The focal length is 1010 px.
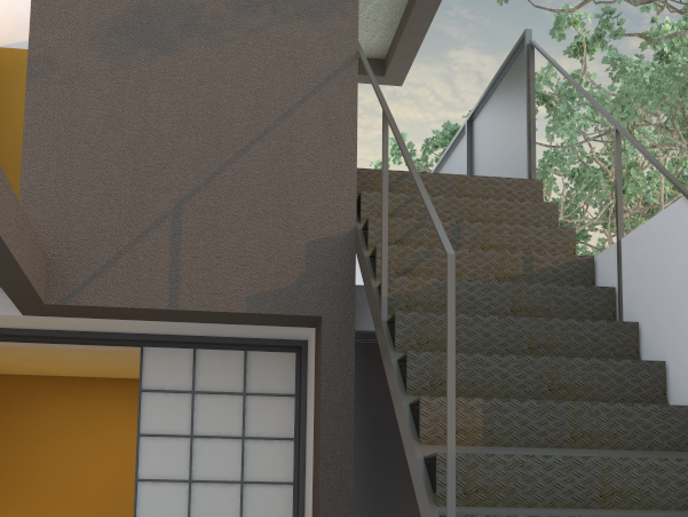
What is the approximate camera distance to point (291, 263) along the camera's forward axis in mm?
5360

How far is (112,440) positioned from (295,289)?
371cm

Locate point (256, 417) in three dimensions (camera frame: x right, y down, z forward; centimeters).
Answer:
(-51, 93, 589)

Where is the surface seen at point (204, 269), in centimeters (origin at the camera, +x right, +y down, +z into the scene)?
(-73, 6, 528)

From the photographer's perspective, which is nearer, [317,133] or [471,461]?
[471,461]

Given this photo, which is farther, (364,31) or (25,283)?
(364,31)

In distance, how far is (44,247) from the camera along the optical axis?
5.19 m

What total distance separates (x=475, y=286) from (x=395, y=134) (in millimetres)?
798

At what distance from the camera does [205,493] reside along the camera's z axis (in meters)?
5.73

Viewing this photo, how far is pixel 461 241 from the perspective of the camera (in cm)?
528

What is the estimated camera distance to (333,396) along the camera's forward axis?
5.21m

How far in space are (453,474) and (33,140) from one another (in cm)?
317

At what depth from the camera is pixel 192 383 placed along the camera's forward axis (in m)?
5.88

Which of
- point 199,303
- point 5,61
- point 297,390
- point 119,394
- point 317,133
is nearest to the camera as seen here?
point 199,303

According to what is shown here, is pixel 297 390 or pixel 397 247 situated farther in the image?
pixel 297 390

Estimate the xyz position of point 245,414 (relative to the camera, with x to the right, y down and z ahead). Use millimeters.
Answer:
(-581, 914, 5889)

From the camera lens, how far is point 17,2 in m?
9.23

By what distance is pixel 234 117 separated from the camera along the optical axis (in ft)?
18.1

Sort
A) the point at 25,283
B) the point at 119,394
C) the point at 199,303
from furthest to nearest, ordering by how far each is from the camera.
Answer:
1. the point at 119,394
2. the point at 199,303
3. the point at 25,283

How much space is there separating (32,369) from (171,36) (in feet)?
11.9

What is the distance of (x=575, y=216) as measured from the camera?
13.0 m

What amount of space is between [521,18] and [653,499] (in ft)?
54.6

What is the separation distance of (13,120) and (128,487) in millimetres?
3328
